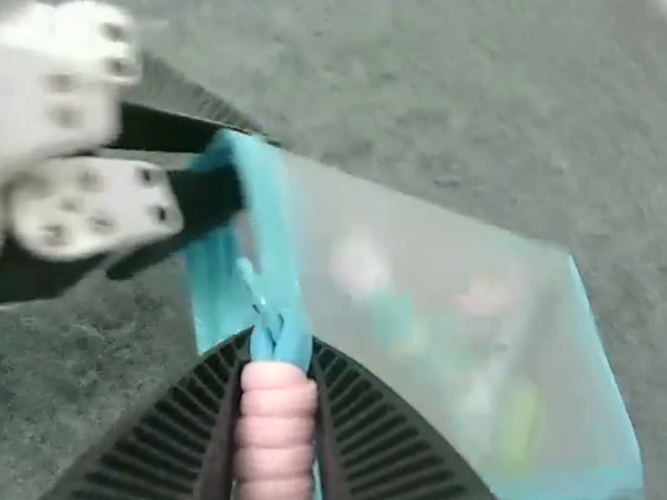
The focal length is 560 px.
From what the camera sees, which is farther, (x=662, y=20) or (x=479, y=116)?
(x=662, y=20)

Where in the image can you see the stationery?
(479, 331)

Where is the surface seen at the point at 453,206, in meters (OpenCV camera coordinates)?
(0.066, -0.024, 0.308)

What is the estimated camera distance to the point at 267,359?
12.3 centimetres

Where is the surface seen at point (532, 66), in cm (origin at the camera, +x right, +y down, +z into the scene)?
(12.6, -11.6, 35.8)

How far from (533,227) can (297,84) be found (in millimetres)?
155

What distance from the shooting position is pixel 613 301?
317 millimetres

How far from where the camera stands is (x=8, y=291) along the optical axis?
129mm

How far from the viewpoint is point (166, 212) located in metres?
0.149

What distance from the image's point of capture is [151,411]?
99 millimetres

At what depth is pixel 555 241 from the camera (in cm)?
32.0

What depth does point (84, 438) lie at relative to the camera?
0.229 meters

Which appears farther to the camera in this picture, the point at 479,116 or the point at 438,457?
the point at 479,116

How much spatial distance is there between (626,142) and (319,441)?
33.2 cm

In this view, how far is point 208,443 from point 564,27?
378 mm

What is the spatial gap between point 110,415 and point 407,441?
0.180m

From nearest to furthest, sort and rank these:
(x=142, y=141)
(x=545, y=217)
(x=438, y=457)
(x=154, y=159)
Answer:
(x=438, y=457) < (x=142, y=141) < (x=154, y=159) < (x=545, y=217)

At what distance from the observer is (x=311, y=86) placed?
30.8 centimetres
